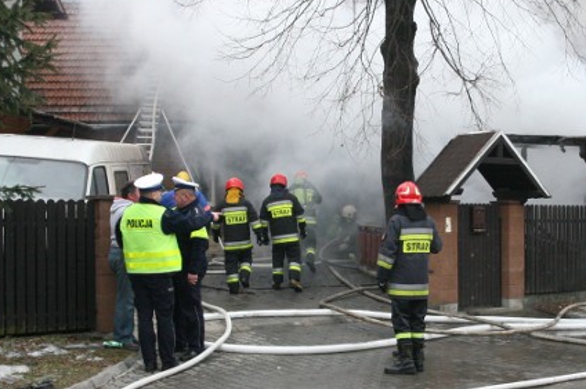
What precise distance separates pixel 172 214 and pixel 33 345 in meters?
2.38

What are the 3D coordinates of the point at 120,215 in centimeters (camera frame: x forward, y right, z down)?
(842, -154, 20)

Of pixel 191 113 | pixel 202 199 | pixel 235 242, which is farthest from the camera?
pixel 191 113

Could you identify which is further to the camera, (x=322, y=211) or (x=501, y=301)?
(x=322, y=211)

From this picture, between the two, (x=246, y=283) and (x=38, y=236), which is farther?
(x=246, y=283)

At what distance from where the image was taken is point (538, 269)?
1344 cm

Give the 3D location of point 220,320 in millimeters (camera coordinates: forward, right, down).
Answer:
(10546, -825, 1457)

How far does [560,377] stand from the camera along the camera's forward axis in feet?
25.0

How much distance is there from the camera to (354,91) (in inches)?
541

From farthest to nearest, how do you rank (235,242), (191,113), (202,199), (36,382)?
(191,113) → (235,242) → (202,199) → (36,382)

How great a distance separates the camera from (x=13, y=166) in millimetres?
11802

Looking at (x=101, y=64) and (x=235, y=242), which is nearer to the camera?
(x=235, y=242)

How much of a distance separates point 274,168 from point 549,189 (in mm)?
5194

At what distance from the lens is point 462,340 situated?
1009 cm

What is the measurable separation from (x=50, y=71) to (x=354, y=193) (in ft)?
33.6

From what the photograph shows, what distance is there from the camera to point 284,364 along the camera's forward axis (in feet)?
28.0

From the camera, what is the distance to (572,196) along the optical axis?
16595 millimetres

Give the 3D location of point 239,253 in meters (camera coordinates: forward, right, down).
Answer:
(12.27, -0.70, 0.79)

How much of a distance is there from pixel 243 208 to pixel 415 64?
3.66 metres

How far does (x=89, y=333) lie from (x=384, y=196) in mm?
5456

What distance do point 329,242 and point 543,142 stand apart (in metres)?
4.72

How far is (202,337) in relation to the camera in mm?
8878

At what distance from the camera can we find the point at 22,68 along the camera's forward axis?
7.88 meters
